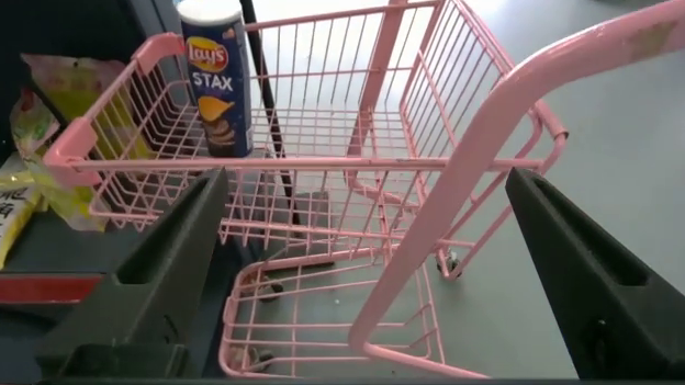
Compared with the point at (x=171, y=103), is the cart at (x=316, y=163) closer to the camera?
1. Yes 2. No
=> 1
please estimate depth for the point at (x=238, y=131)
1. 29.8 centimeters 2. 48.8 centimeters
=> 2
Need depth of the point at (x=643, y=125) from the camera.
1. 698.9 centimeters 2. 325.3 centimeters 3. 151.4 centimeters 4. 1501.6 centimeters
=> 3
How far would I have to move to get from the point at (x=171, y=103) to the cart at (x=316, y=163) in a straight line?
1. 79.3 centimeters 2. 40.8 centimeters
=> 2
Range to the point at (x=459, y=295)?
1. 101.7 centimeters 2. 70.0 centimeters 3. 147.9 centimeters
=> 1
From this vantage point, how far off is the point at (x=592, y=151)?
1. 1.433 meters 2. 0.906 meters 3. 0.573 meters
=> 1
